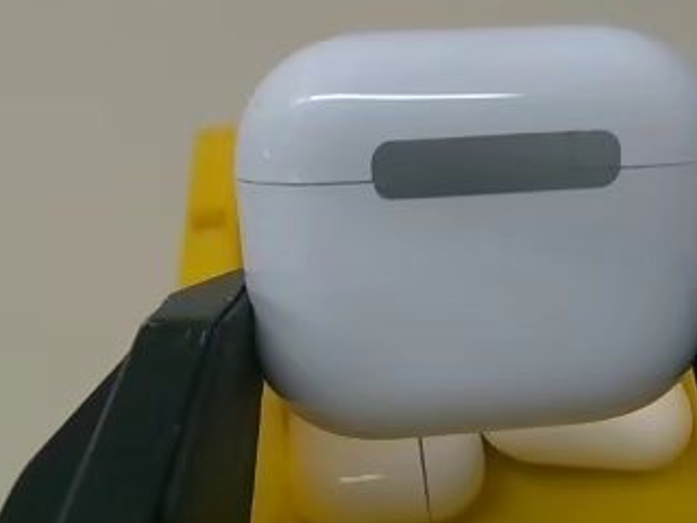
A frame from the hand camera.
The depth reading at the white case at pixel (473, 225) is 0.082 m.
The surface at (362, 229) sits 0.083 m from the camera.
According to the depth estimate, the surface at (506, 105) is 0.081 m from the camera.
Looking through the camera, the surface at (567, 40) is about 0.084 m away.
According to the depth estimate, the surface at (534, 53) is 0.083 m from the camera.
